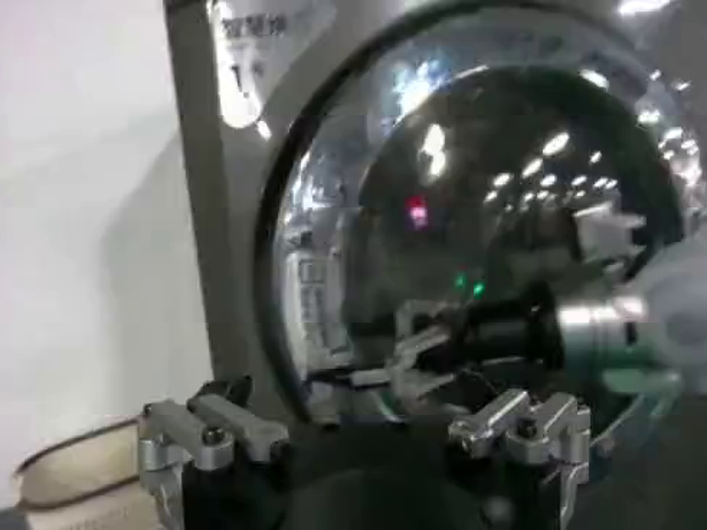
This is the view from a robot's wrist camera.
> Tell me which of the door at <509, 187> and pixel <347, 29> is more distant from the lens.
the door at <509, 187>
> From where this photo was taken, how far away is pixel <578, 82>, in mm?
532 mm
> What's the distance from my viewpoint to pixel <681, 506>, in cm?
67.0 cm
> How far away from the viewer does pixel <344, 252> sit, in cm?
51.6 cm
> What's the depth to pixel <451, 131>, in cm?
53.9 cm
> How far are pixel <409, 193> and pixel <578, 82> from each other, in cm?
22.2 cm
